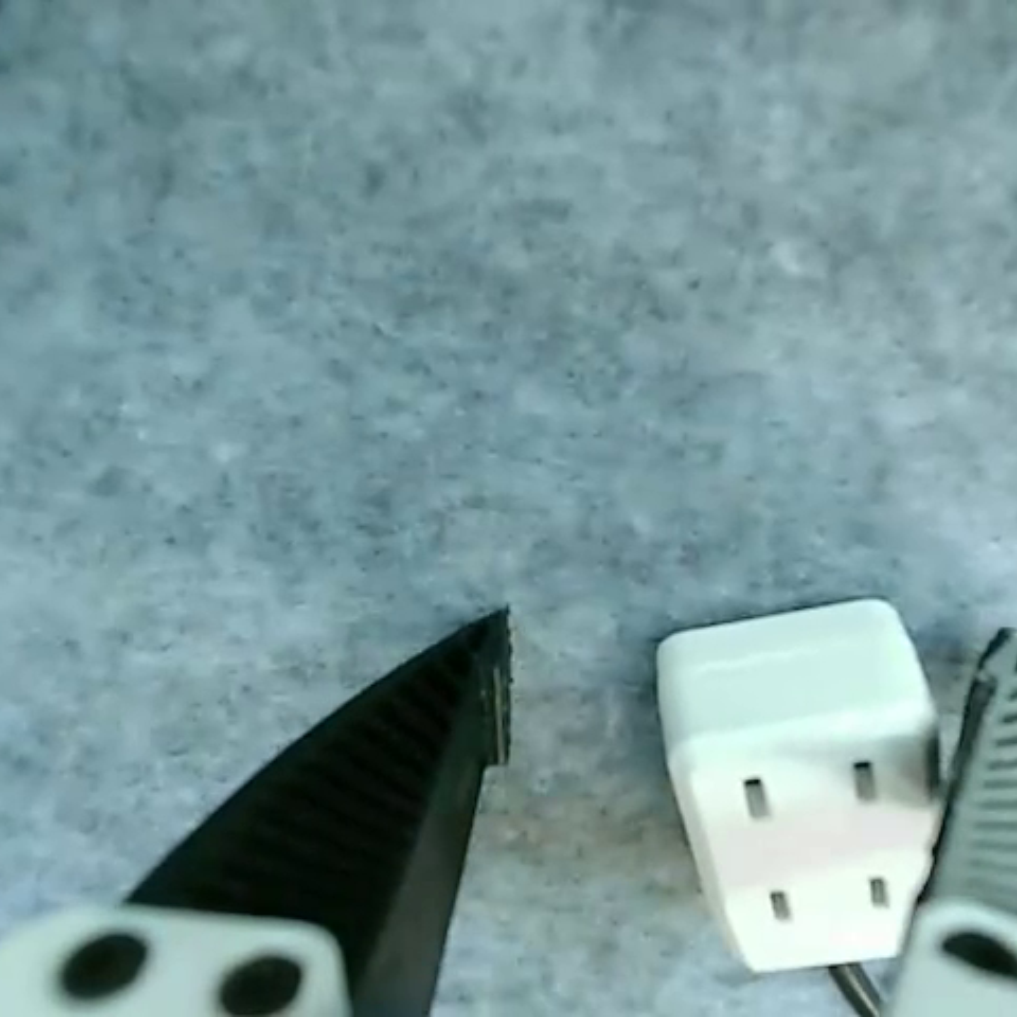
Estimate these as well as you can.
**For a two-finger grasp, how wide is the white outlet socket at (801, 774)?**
29 millimetres

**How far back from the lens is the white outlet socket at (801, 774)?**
105 millimetres

